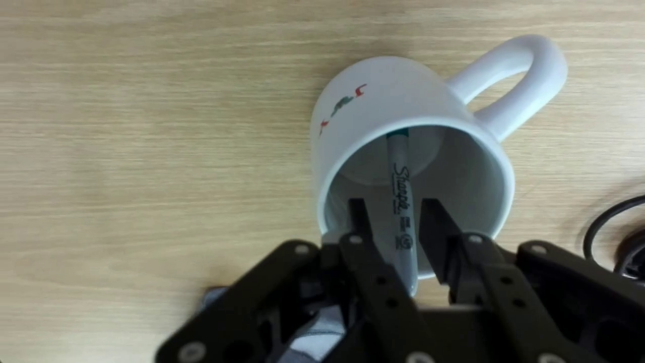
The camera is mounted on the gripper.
In camera coordinates, the white mug located at x=398, y=98 has a depth of 0.171 m.
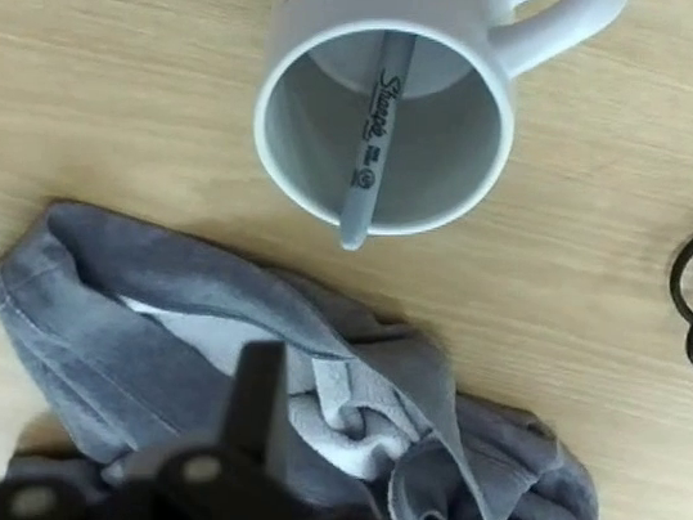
In camera coordinates, pixel x=664, y=106 has a depth of 0.424 m.
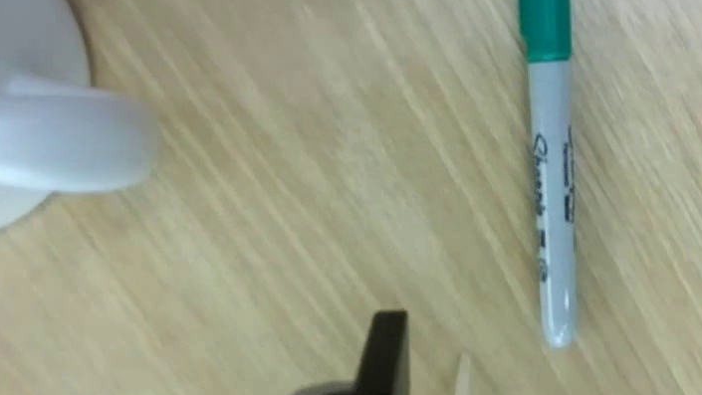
In camera coordinates, pixel x=57, y=155 has a depth of 0.154 m.
